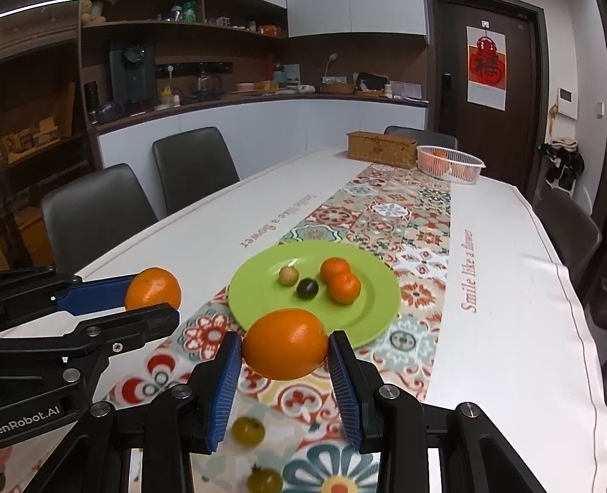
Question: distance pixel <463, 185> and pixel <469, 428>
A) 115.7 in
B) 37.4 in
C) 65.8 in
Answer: B

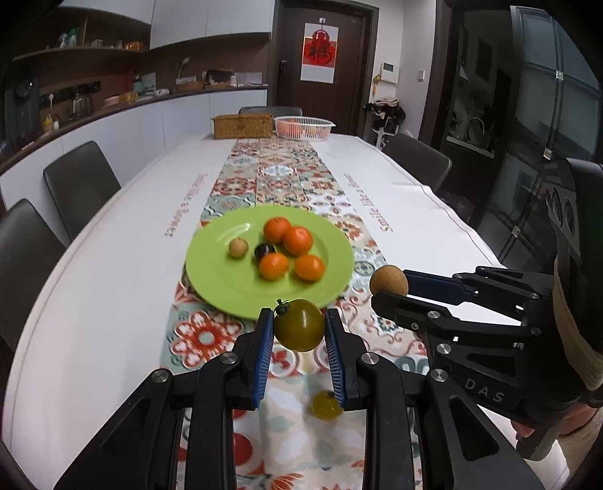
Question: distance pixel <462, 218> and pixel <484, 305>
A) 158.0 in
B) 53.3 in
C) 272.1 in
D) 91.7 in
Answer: D

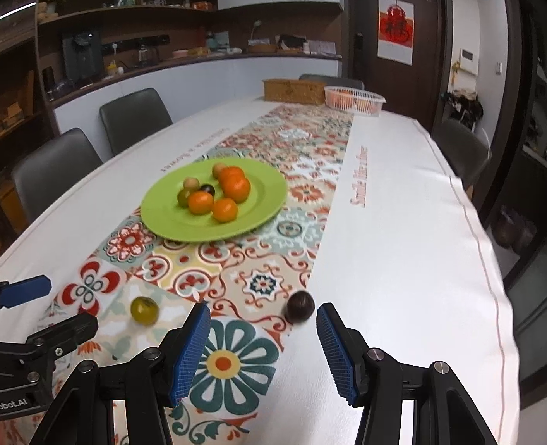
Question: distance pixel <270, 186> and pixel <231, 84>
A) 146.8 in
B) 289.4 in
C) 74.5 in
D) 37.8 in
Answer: C

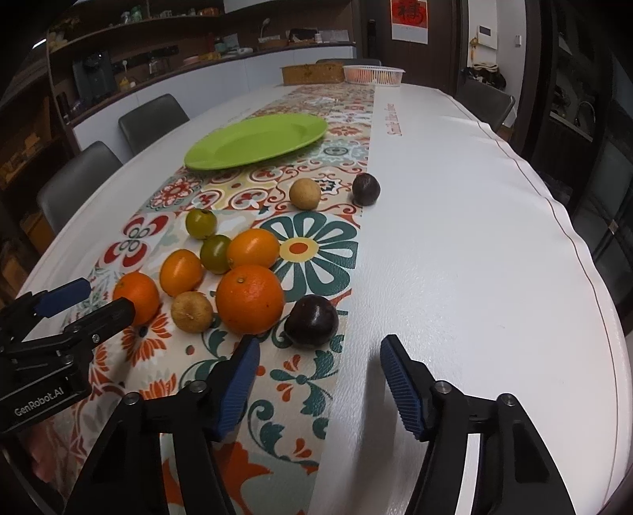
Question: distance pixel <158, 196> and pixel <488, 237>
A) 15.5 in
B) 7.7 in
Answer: A

